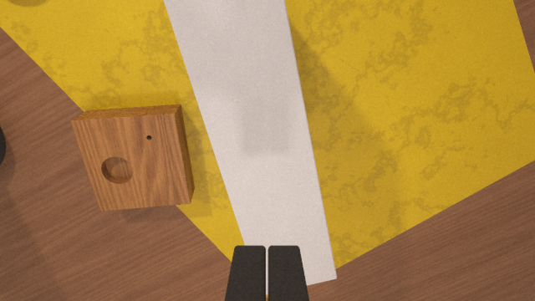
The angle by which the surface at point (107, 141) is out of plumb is 90 degrees.
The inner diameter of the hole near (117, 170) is 1.0 inches.
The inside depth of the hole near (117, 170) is 0.4 inches.
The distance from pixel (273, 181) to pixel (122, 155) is 6.9 inches.
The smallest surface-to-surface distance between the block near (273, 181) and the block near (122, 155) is 1.8 inches.
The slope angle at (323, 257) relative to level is 0 degrees.
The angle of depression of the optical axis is 66 degrees.
